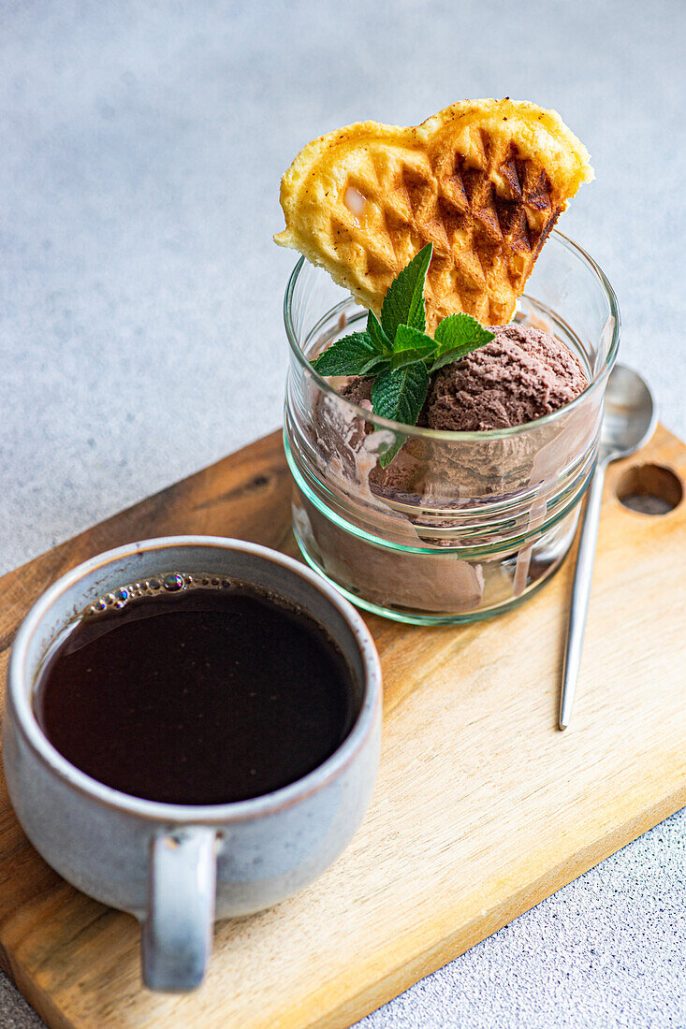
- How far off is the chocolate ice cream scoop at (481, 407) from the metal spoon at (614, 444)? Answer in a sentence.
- My estimate is 97 mm.
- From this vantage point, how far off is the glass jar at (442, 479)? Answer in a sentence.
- It's about 407 mm away.
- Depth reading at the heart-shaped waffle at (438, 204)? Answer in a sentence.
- The depth is 423 mm.
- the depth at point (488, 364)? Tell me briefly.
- About 415 mm from the camera.
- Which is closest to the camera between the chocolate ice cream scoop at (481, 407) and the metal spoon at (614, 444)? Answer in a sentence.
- The chocolate ice cream scoop is the nearer one.
